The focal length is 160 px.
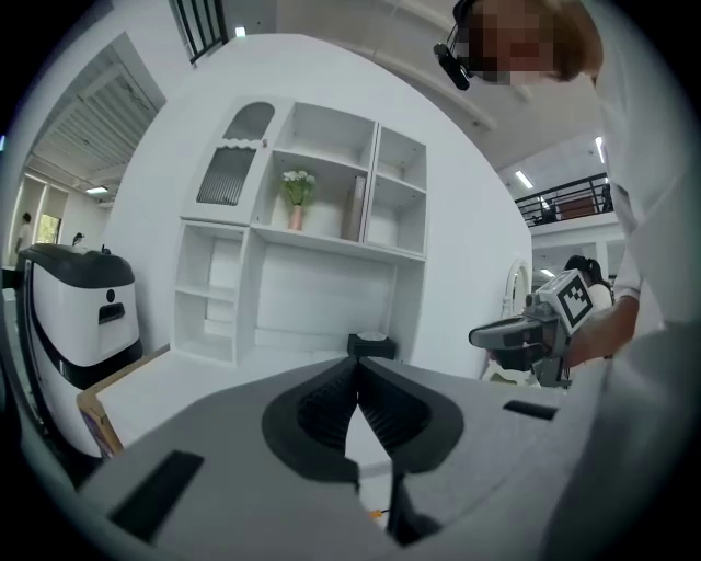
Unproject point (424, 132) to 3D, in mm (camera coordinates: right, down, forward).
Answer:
(563, -1185, 1010)

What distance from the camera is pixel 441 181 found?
103.8cm

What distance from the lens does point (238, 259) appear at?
69.1cm

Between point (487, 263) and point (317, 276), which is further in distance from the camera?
point (487, 263)

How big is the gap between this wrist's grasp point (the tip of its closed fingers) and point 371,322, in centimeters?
79.0

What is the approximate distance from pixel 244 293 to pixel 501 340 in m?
0.707

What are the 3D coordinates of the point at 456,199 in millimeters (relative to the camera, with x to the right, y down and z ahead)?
(776, -605, 1077)

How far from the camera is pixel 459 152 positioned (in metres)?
1.128

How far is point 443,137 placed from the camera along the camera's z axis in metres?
1.074

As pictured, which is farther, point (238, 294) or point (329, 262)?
point (329, 262)

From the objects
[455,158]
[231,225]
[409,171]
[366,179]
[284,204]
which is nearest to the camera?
[231,225]

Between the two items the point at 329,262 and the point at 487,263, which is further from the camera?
the point at 487,263

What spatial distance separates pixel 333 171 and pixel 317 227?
0.901ft

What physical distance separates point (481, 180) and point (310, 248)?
1.688 meters

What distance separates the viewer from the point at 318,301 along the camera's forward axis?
80.4cm

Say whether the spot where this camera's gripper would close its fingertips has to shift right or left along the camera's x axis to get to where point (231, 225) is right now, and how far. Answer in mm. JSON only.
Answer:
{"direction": "left", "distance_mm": 431}

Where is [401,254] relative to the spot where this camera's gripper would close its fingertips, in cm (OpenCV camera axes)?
(17.8, -15.0, 52.7)

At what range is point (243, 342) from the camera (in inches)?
21.93

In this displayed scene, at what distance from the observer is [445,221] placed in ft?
3.393

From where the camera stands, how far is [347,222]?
25.06 inches

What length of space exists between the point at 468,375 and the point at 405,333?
990mm

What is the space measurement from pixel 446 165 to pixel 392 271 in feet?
3.313

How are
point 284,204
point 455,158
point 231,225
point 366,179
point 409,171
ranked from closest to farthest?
point 231,225 → point 366,179 → point 284,204 → point 409,171 → point 455,158

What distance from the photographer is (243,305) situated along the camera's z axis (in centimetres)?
54.2

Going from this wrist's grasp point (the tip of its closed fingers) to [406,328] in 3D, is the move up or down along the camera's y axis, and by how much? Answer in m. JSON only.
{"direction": "down", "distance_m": 0.175}

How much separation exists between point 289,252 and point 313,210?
24.1 centimetres

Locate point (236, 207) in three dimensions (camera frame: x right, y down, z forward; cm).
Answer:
(-40.6, -24.5, 47.0)
